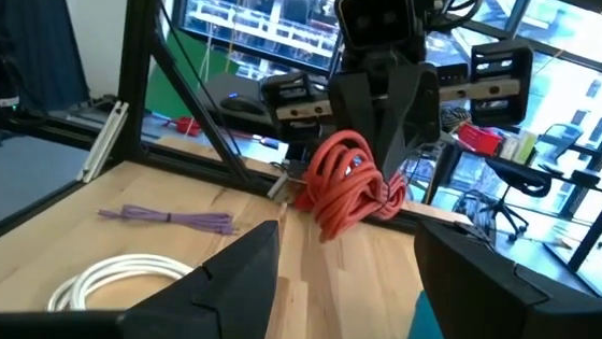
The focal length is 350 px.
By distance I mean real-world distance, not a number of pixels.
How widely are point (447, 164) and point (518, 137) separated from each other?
520 mm

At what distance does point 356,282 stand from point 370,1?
1.252 ft

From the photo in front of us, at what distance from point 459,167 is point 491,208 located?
515 mm

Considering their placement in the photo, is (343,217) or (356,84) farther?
(356,84)

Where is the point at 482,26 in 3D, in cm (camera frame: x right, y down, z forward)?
(179.3, -141.5, 335.1)

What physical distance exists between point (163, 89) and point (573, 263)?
3.683m

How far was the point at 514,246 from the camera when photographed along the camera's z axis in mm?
2880

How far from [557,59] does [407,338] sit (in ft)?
13.204

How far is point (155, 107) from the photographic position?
3033mm

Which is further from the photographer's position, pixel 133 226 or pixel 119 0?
pixel 119 0

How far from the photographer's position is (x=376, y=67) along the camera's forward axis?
0.767ft

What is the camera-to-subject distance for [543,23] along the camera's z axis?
10.791ft

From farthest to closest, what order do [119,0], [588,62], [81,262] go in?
[588,62], [119,0], [81,262]

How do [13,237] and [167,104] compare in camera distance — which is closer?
[13,237]

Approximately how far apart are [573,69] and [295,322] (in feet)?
13.752

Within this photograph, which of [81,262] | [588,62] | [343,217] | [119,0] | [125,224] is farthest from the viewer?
[588,62]

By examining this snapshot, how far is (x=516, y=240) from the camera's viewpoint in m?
3.042

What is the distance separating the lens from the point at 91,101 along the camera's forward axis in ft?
9.964

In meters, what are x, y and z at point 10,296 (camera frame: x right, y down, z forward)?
(-0.271, 0.118, 0.336)

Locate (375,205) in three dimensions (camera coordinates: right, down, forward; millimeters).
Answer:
(36, 17, 167)

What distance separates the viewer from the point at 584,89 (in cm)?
337.6

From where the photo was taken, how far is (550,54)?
3.349 meters

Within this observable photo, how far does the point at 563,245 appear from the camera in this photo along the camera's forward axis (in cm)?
312.7
